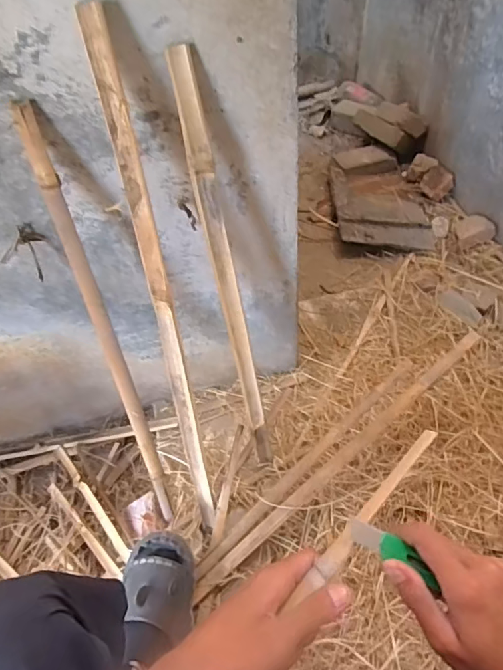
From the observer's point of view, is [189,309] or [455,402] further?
[455,402]

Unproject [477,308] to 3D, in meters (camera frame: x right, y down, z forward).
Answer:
(0.584, -0.070, 1.225)

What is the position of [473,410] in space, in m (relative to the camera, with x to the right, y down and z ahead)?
(0.490, 0.167, 1.045)

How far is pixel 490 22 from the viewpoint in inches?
48.88

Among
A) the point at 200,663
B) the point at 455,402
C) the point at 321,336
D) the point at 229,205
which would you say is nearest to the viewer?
the point at 200,663

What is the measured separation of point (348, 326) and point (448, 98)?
84.2cm

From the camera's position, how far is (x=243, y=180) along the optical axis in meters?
0.744

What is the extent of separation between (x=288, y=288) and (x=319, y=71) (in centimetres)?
144.6

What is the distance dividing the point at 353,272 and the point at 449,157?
56.2 cm

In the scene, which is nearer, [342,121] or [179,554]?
[179,554]

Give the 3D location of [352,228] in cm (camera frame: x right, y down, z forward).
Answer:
(29.9, -31.7, 140.5)

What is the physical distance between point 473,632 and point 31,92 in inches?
27.91

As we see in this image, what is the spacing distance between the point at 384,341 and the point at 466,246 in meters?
0.440

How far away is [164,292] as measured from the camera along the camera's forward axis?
0.684 m

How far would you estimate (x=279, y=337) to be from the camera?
1059 mm

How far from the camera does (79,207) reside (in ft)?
2.324

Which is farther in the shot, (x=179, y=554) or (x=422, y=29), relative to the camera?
(x=422, y=29)

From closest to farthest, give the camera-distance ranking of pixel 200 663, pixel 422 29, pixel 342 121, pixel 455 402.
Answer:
pixel 200 663, pixel 455 402, pixel 422 29, pixel 342 121

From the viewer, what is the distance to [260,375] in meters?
1.144

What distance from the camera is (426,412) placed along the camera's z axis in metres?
1.034

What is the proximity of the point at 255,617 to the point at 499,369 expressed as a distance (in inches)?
38.32

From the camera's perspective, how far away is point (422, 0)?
1471 millimetres

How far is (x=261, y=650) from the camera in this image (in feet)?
1.102
